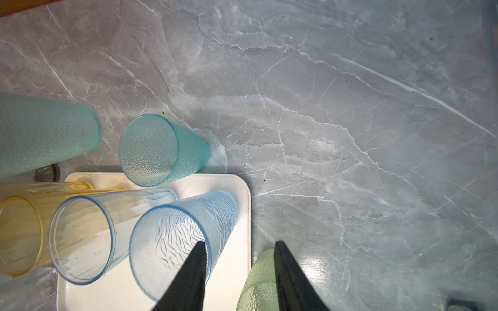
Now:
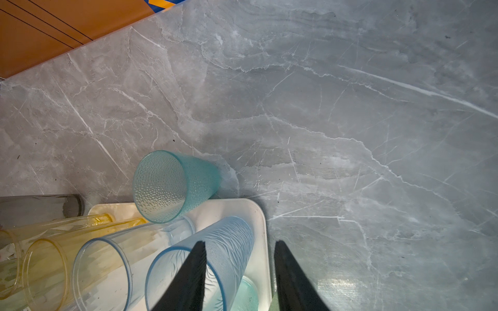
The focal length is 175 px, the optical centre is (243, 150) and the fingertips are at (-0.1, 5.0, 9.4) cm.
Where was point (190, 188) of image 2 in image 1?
[180, 155]
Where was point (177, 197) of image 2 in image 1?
[164, 168]
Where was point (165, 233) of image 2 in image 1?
[150, 200]
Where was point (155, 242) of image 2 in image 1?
[140, 207]
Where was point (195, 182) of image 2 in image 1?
[186, 150]
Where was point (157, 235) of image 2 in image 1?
[142, 201]
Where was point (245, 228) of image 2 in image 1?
[231, 202]
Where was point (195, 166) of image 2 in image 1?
[186, 135]
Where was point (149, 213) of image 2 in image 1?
[135, 177]
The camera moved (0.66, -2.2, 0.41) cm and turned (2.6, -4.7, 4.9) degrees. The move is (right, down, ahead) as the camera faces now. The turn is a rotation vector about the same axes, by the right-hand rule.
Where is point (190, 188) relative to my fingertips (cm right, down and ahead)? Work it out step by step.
In image 1: (180, 155)
Lens distortion: small, but non-square pixels can throw off triangulation
Depth by eye ≈ 19.6 cm
Right of the camera ≈ -5.9 cm
Down from the camera ≈ 4.1 cm
From the fingertips = (right, down, depth) - fingertips = (-5.9, 4.1, 19.6) - (-0.1, 5.0, 9.4) = (-5.8, -0.9, 10.2) cm
Would the fingertips close on that exact spot? no
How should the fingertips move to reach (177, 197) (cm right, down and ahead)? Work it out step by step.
In image 1: (164, 168)
Lens distortion: small, but non-square pixels can throw off triangulation
Depth by eye ≈ 19.7 cm
Right of the camera ≈ -7.4 cm
Down from the camera ≈ 5.0 cm
From the fingertips = (right, down, depth) - fingertips = (-7.4, 5.0, 19.7) - (-0.1, 5.0, 9.4) = (-7.3, 0.0, 10.3) cm
Would the fingertips close on that exact spot? no
